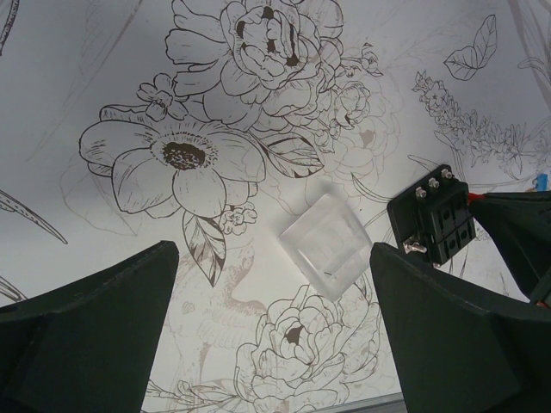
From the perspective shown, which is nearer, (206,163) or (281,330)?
(206,163)

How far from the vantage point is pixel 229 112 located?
192mm

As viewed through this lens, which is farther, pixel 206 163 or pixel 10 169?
pixel 206 163

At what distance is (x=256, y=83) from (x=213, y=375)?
191mm

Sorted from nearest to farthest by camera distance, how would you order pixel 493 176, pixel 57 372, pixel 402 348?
pixel 57 372 < pixel 402 348 < pixel 493 176

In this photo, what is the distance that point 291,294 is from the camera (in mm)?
241

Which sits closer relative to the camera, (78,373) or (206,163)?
(78,373)

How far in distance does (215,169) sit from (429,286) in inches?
5.35

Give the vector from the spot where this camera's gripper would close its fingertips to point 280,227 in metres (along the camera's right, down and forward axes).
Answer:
(0.009, -0.005, 0.075)

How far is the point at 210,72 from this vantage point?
0.597 ft

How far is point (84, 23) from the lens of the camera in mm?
152

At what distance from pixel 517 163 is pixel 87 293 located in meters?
0.386

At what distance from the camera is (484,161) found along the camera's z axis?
0.307 meters

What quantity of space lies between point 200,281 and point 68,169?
0.313ft

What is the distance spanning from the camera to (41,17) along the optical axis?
145 millimetres

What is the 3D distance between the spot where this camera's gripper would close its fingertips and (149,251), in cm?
4.7

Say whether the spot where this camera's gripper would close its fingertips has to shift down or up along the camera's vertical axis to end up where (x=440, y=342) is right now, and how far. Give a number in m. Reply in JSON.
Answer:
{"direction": "down", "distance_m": 0.017}

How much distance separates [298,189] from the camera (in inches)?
8.82

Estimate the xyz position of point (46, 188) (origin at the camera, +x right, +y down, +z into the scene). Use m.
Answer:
(-0.110, -0.009, 0.160)

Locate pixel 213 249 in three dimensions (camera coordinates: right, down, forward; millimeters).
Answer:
(-38, 26, 207)

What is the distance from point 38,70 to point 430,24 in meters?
0.248

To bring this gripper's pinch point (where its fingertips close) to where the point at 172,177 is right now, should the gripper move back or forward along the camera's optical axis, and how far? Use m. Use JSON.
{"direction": "forward", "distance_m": 0.036}

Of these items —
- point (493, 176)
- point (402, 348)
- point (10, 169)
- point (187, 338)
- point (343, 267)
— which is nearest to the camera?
point (402, 348)

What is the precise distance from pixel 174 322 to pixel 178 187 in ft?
0.275

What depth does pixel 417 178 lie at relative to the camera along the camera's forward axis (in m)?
0.272

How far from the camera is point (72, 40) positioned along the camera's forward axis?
0.498ft

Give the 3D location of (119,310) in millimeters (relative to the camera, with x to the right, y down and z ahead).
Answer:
(-45, 30, 97)
